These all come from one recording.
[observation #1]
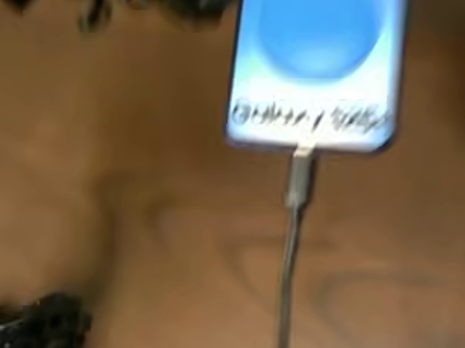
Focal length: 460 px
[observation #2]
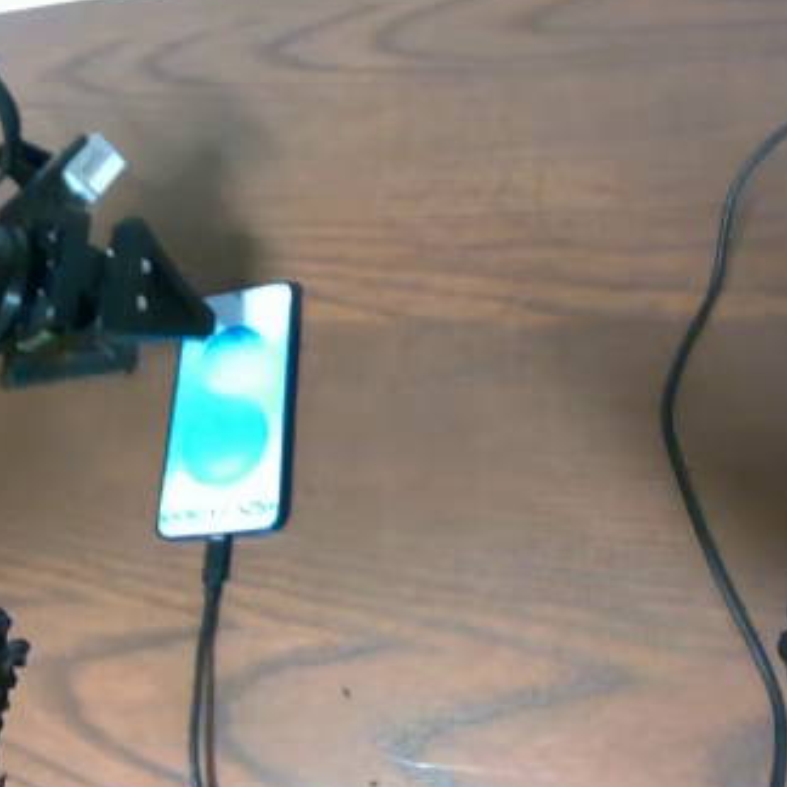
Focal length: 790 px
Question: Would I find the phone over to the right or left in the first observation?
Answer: Right.

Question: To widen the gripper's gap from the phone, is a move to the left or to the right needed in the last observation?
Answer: Right.

